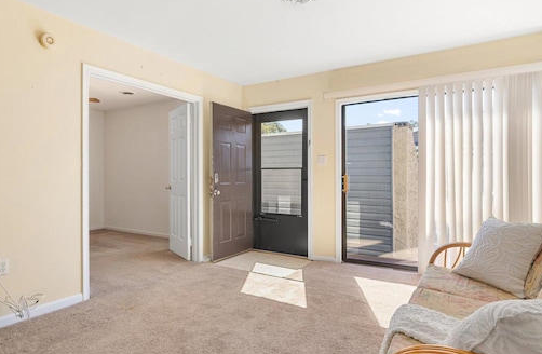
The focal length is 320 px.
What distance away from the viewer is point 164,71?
362 cm

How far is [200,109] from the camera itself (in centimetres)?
411

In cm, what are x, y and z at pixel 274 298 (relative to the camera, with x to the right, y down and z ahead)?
(3, 110, 286)

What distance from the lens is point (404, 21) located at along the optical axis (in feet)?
8.99

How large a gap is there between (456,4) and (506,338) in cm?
258

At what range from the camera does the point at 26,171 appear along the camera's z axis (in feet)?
8.15

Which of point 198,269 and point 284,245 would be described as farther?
point 284,245

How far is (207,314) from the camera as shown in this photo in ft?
8.30

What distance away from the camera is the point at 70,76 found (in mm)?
2754

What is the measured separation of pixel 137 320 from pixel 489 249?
8.38ft

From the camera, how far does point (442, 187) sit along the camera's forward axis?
3.39 meters

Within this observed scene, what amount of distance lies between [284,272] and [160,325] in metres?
1.62

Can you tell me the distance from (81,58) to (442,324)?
10.8 feet

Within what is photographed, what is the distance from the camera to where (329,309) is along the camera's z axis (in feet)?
8.63

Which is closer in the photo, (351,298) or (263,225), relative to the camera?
(351,298)

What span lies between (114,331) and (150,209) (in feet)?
13.1

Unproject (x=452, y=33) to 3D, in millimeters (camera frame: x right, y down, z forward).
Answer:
(1739, -1369, 3007)

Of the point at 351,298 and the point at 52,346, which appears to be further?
the point at 351,298

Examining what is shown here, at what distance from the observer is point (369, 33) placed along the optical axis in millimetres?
3002

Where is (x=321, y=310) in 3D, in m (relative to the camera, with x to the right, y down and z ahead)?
(0.41, 1.10, 2.61)

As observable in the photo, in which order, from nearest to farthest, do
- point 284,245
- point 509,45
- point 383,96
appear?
point 509,45 < point 383,96 < point 284,245

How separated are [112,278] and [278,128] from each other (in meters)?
2.84

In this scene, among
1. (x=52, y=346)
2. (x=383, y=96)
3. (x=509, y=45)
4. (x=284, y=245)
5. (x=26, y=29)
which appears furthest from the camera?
(x=284, y=245)
